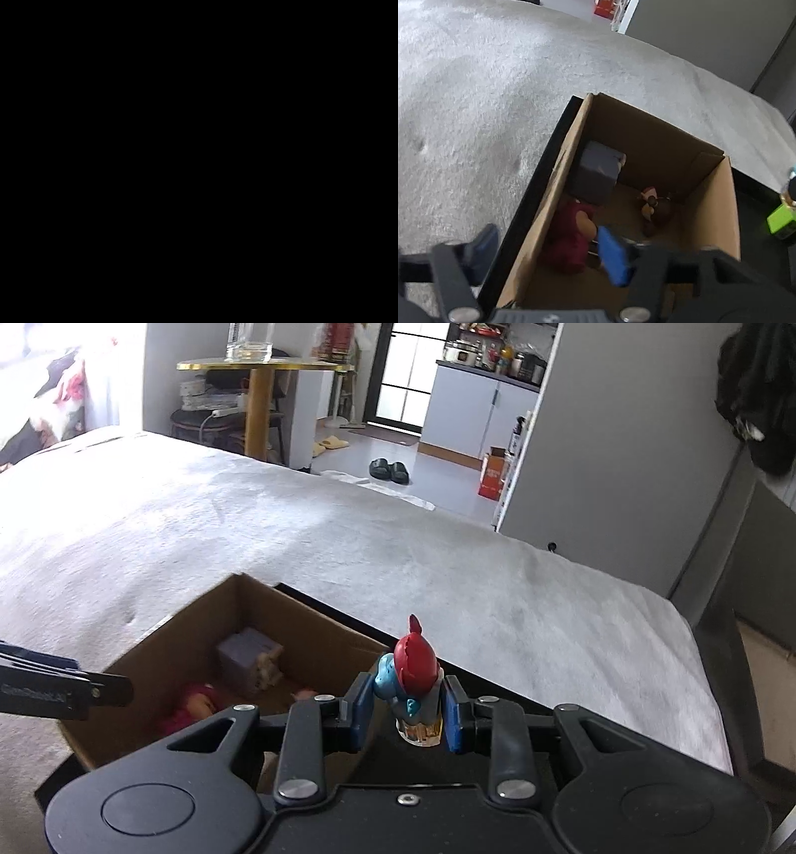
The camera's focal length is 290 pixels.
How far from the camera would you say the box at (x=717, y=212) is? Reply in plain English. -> 25.3 cm, roughly.
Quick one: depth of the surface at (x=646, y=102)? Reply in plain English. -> It's roughly 50.1 cm from the lens.
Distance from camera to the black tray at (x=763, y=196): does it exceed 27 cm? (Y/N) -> Y.
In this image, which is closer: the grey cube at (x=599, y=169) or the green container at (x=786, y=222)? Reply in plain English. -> The grey cube, I think.
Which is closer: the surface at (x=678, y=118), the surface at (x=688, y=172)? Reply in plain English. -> That's the surface at (x=688, y=172).
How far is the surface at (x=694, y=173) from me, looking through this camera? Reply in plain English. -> 29.8 cm.
